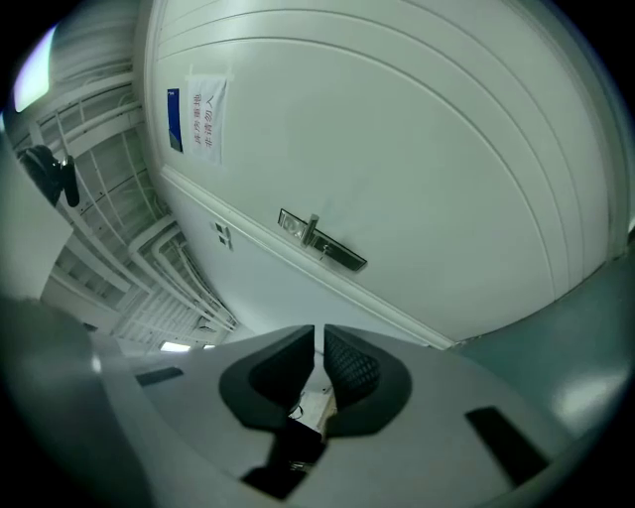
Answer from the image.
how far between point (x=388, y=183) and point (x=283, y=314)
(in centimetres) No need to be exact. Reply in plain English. My estimate is 134 centimeters.
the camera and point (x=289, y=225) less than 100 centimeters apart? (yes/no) Yes.
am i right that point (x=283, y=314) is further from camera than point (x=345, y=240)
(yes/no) Yes.
